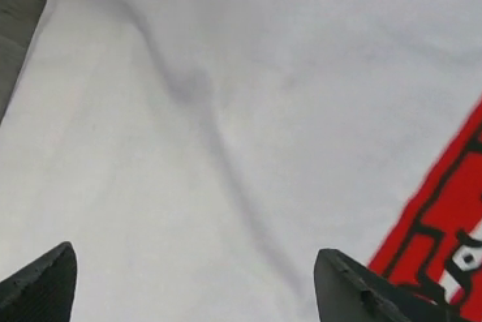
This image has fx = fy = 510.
Question: With a tolerance of 0.02 meters, is the gripper pointed at the cloth at x=263, y=52? Answer in JSON.
Answer: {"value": false}

